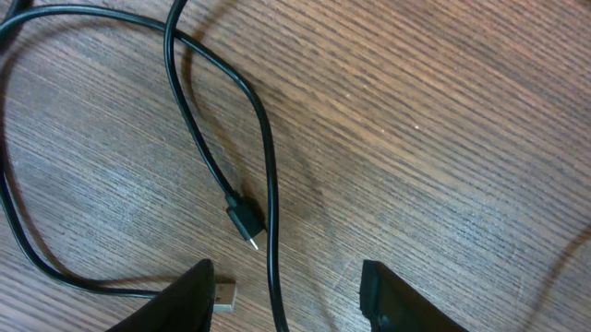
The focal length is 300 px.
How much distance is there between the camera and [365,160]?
0.395 ft

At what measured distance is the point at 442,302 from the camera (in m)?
0.133

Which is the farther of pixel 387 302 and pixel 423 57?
pixel 423 57

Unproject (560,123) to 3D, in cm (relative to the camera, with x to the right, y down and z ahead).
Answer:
(10.1, -1.6, 11.2)

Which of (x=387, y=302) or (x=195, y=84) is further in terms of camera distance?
(x=195, y=84)

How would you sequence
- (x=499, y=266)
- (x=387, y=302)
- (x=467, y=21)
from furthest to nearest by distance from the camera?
(x=499, y=266), (x=467, y=21), (x=387, y=302)

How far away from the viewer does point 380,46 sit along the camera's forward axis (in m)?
0.110

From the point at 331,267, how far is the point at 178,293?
7.9 centimetres

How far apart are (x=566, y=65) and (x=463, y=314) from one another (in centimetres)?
10.9

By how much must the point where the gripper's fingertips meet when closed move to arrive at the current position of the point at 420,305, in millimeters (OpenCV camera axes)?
(28, -4, -30)

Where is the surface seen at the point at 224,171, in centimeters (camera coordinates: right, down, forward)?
(-2.8, 0.3, 12.5)

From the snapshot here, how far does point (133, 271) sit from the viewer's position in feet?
0.457

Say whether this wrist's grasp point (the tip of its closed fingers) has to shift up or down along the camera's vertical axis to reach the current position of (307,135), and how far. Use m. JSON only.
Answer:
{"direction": "up", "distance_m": 0.047}

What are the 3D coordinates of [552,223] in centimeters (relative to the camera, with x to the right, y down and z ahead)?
(10.7, 2.4, 12.1)

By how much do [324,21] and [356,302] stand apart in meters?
0.119

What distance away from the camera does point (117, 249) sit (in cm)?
13.7

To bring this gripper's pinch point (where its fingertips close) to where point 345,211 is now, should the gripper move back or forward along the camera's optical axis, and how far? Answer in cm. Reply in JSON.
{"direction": "forward", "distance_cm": 3.1}

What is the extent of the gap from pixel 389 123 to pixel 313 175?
36 mm

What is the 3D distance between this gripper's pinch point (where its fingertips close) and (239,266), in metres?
0.048

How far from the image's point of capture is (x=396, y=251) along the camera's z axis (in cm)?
12.9

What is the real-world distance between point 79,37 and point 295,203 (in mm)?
108

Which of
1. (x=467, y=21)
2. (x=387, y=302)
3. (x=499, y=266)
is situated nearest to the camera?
(x=387, y=302)

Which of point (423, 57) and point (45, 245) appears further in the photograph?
point (45, 245)

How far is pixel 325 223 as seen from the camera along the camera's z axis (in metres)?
0.128

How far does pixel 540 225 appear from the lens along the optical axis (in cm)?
12.2

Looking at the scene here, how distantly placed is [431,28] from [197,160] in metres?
0.103

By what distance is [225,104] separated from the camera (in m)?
0.119
